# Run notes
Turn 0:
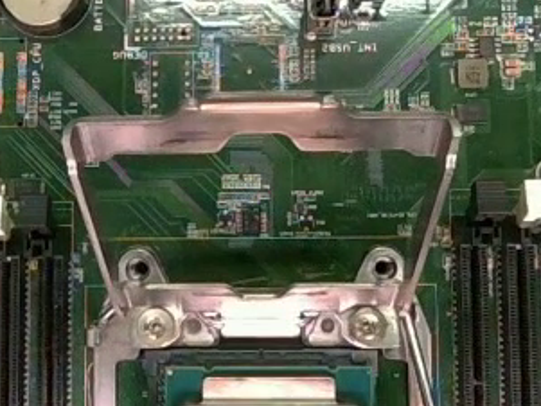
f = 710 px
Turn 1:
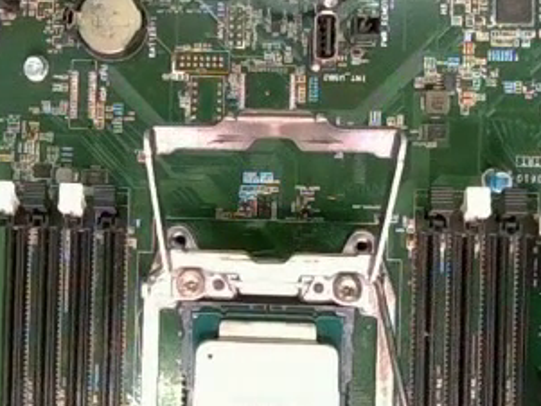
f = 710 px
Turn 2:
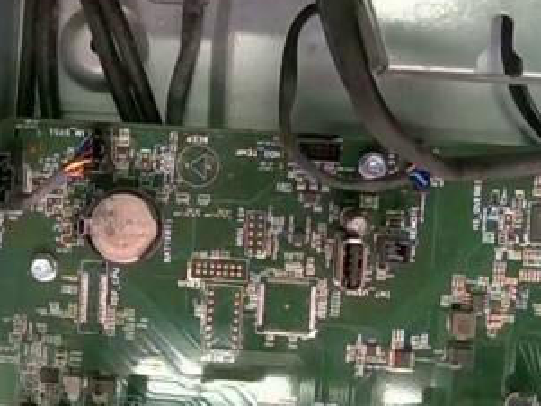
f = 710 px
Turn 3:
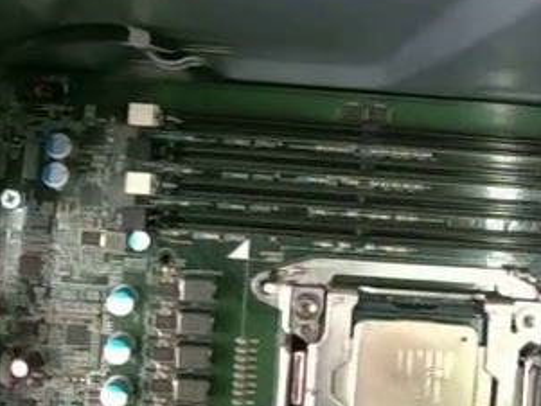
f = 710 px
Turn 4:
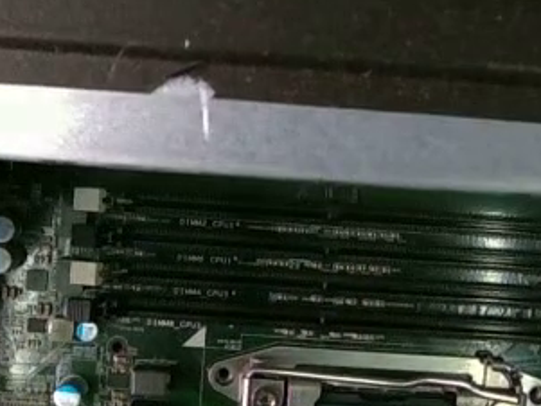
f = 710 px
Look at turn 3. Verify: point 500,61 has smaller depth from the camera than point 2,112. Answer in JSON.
{"answer": true}
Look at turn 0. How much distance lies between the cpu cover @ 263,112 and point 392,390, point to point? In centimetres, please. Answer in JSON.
{"answer_cm": 6.9}
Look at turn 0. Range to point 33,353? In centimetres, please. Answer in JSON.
{"answer_cm": 16.1}
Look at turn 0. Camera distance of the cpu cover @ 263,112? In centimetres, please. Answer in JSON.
{"answer_cm": 16.5}
